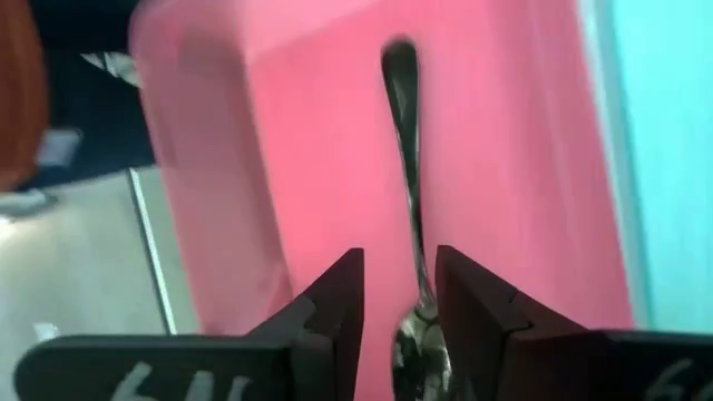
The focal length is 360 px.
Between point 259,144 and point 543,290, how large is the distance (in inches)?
7.08

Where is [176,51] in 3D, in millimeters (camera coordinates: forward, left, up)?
(187, 96, 79)

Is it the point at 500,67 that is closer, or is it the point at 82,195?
the point at 500,67

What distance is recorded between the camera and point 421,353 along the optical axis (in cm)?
18.2

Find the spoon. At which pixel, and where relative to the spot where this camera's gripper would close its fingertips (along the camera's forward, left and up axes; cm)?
[413, 203], offset (7.6, -1.7, 1.8)

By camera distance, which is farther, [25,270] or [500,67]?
[25,270]

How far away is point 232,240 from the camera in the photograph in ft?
0.67

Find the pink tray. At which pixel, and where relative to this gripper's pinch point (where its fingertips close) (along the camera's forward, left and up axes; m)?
(513,167), offset (0.057, -0.059, 0.035)

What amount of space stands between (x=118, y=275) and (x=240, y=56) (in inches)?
72.02

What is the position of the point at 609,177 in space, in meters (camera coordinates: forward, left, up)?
(0.149, -0.104, 0.011)

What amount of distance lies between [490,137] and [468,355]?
118 mm

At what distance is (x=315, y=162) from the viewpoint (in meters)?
0.22

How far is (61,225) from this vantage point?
6.016 ft

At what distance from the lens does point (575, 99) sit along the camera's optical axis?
0.497 ft

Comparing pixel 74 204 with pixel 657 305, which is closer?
pixel 657 305

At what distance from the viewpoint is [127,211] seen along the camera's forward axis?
1.56m

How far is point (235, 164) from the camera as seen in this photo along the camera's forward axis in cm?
21.5

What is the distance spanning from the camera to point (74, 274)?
1836 mm
